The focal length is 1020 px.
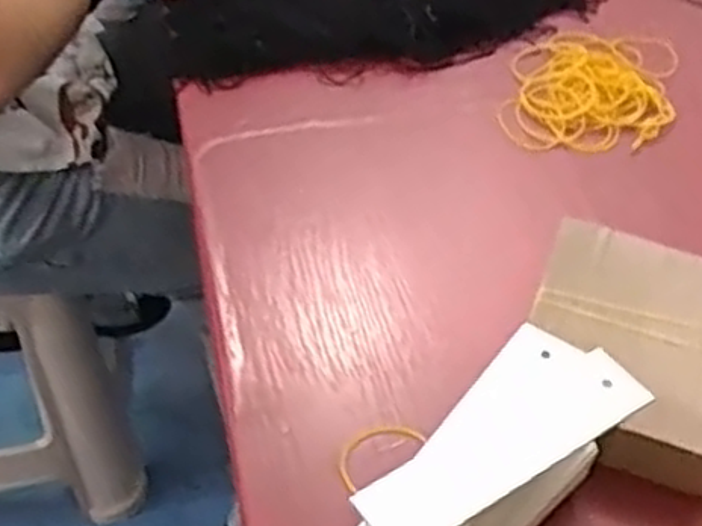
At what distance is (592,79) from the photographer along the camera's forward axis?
0.669 metres

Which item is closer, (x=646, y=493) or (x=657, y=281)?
(x=646, y=493)

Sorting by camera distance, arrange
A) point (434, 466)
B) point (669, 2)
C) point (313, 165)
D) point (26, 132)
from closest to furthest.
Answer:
point (434, 466) → point (313, 165) → point (669, 2) → point (26, 132)

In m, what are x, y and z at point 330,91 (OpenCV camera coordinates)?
(-0.014, -0.116, 0.682)

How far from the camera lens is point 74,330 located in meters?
1.348

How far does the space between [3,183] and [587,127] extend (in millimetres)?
526

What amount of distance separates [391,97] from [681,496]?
12.97 inches

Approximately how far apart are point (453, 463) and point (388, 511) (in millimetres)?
31

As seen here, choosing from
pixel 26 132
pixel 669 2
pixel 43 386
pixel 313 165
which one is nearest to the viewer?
pixel 313 165

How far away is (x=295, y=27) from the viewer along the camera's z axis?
72.0 centimetres

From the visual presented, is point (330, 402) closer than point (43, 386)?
Yes

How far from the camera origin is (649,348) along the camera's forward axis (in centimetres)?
49.0

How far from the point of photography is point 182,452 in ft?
4.281

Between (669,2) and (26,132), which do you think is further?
(26,132)

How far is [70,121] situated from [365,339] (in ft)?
1.714

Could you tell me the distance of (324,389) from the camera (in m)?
0.501

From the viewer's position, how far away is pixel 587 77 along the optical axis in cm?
66.9

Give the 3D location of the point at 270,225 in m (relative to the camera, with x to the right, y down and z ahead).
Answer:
(-0.055, -0.025, 0.690)

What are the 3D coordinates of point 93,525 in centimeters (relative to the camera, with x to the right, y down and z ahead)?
(-32.3, 32.9, 129.0)

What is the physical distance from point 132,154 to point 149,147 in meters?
0.042

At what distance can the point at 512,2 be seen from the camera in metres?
0.727

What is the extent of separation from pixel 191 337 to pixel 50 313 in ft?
0.619

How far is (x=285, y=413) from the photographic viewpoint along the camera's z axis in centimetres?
49.5
